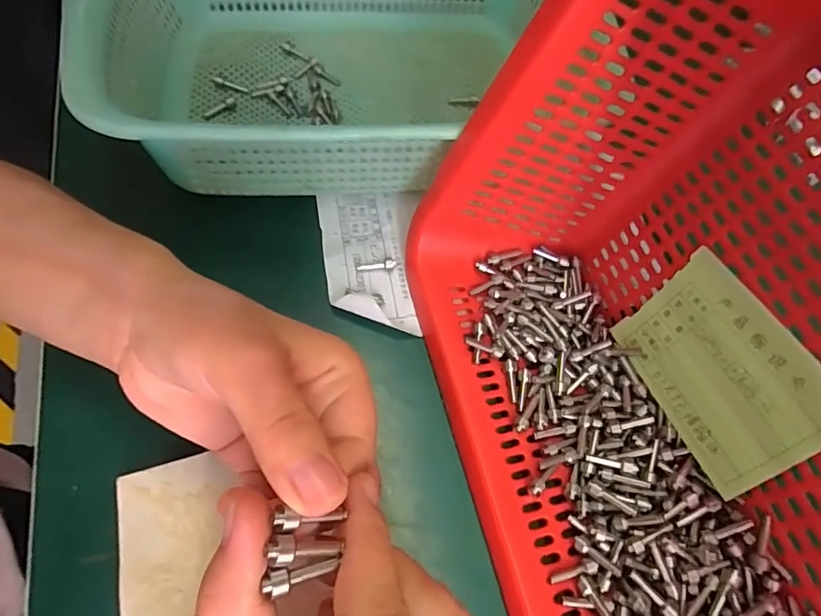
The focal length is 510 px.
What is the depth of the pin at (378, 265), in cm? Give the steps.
Opposite edges: (355, 266), (397, 264)
Actual span: about 2.4 cm
Apparent span = sqrt((397 - 355)^2 + (266 - 264)^2) = 42 px
Depth = focal length * actual span / apparent span = 510 * 2.4 / 42 = 29.1 cm
